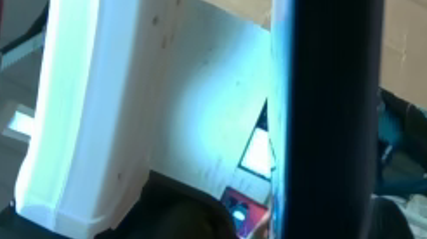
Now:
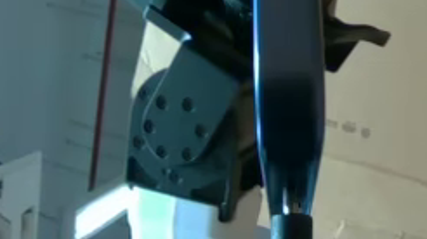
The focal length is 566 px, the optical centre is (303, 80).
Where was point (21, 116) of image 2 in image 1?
out of view
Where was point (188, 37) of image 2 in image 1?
out of view
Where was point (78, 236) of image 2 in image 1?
out of view
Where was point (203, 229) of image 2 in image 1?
out of view
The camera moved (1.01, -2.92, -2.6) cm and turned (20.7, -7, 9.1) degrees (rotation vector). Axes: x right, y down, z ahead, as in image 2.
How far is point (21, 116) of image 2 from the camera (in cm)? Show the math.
Same point in image 1: out of view, so can't triangulate
Depth ~ 314.5 cm
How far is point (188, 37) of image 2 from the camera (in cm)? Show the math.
Same point in image 1: out of view, so can't triangulate
Depth ~ 27.7 cm
